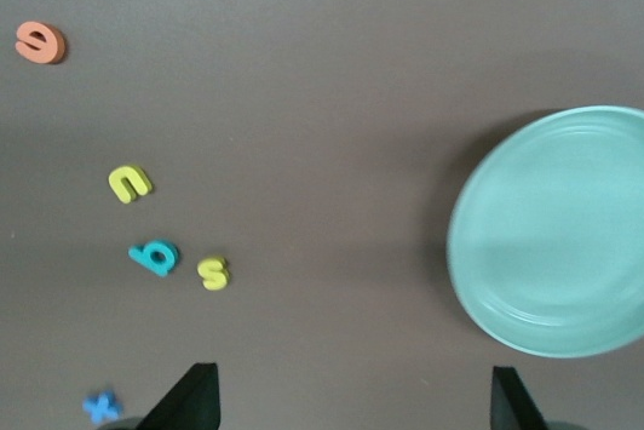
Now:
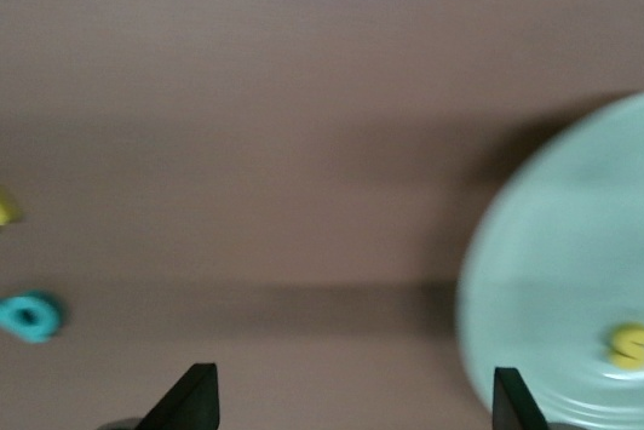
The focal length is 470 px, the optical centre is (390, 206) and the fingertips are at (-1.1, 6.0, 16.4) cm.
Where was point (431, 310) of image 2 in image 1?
[432, 257]
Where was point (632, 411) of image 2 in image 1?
[561, 319]
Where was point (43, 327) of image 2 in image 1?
[169, 265]
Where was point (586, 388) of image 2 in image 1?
[531, 306]
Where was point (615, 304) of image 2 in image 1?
[546, 252]
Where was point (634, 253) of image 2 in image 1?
[556, 217]
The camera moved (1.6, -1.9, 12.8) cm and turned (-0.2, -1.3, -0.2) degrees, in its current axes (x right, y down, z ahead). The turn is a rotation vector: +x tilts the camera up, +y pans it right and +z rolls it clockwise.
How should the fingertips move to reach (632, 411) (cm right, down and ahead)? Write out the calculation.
In image 1: (561, 319)
Lens distortion: small
With the camera's turn undone = (561, 319) rotated by (0.2, 1.3, 0.2) degrees = (573, 319)
Disparity in y = 319 - 411 = -92 px
Pixels from centre = 319 - 206 = 113 px
Depth = (focal length × move down - pixels from centre × move ahead) / disparity = (470 × (-1.9) - 113 × 12.8) / (-92) = (-893 - 1446.4) / (-92) = -2339.4 / (-92) = 25.4 cm
Right of the camera ≈ 13.2 cm
Down from the camera ≈ 11.2 cm
From the fingertips = (right, down, depth) - fingertips = (13.2, 11.2, 25.4) - (-1.1, 6.0, 16.4) = (14.3, 5.2, 9.0) cm
Between the fingers? no
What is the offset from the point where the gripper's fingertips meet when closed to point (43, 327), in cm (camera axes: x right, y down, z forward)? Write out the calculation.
In image 1: (169, 265)
Lens distortion: small
With the camera's turn undone = (169, 265) rotated by (0.2, 1.3, 0.2) degrees = (182, 262)
Disparity in x = 182 - 43 = 139 px
Pixels from centre = 182 - 390 = -208 px
Depth = (focal length × move right - pixels from centre × move ahead) / disparity = (470 × 1.6 - (-208) × 12.8) / 139 = (752 - (-2662.4)) / 139 = 3414.4 / 139 = 24.6 cm
Right of the camera ≈ -18.4 cm
Down from the camera ≈ 6.4 cm
From the fingertips = (right, down, depth) - fingertips = (-18.4, 6.4, 24.6) - (-1.1, 6.0, 16.4) = (-17.3, 0.4, 8.2) cm
Between the fingers? no
